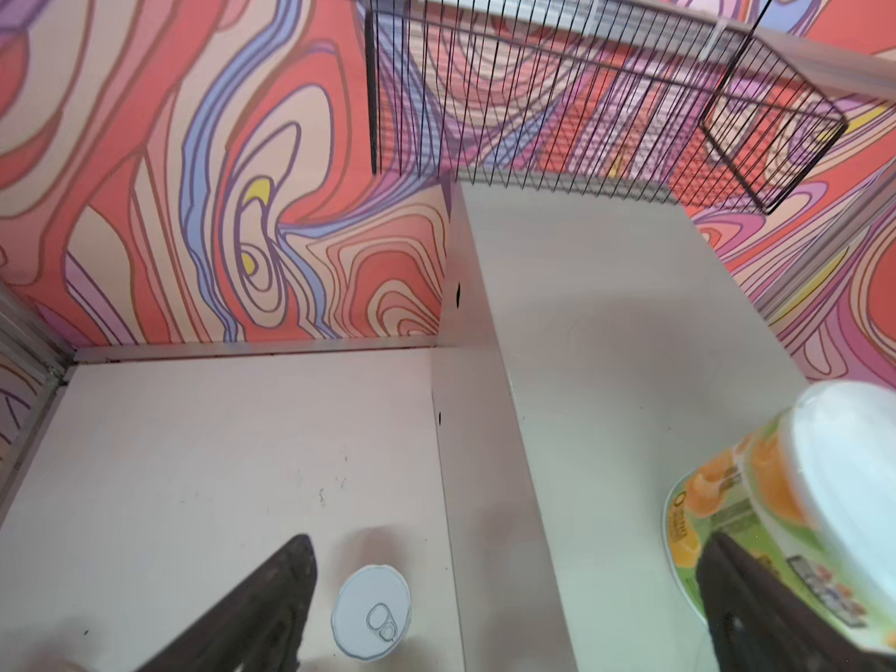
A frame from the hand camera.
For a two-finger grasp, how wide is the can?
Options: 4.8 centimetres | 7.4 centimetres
7.4 centimetres

